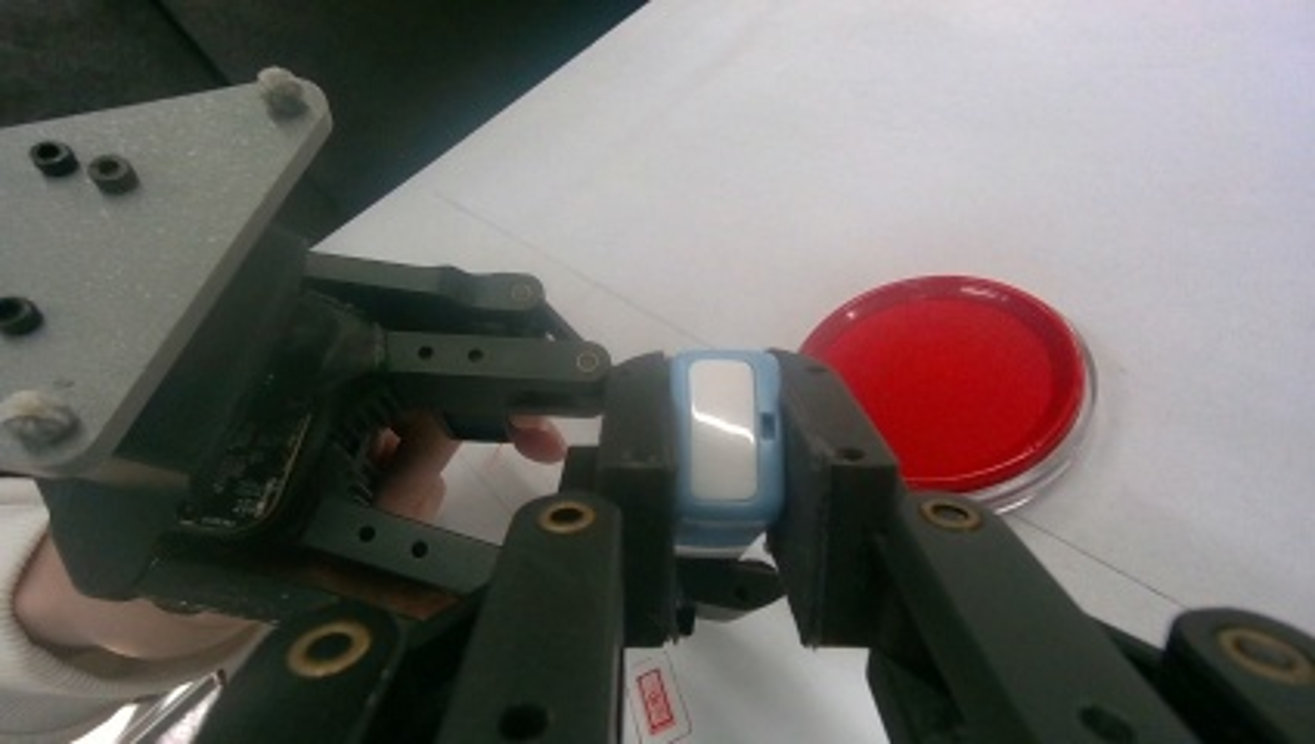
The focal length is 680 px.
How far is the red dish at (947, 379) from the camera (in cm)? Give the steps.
Physical size ≈ 7.4 cm
Edge pixels: (893, 283), (1052, 482)
Apparent size = √((1052 - 893)² + (482 - 283)²) = 255 px
Distance = focal length · physical size / apparent size = 680 · 7.4 / 255 = 19.7 cm
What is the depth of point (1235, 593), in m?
0.139
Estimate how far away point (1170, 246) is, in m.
0.200
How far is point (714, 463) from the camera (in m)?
0.087
